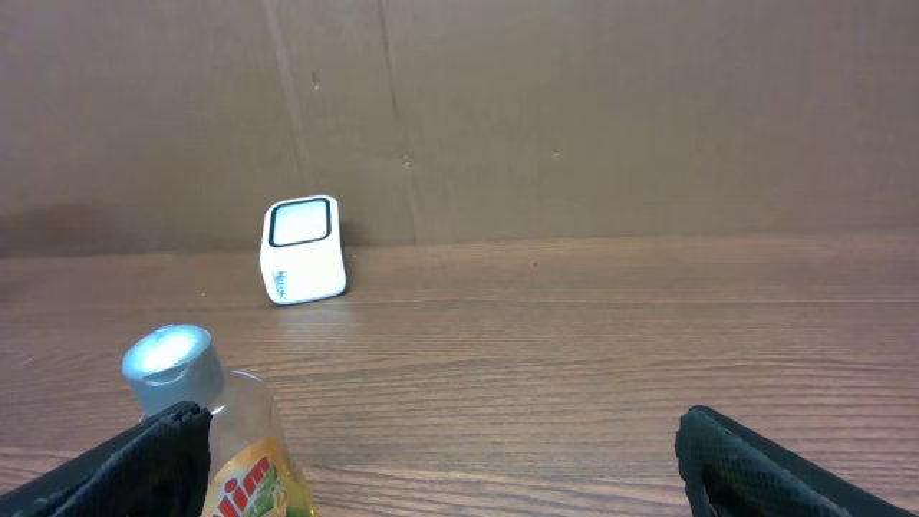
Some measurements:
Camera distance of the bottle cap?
Around 0.181m.

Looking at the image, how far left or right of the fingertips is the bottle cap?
0.112m to the left.

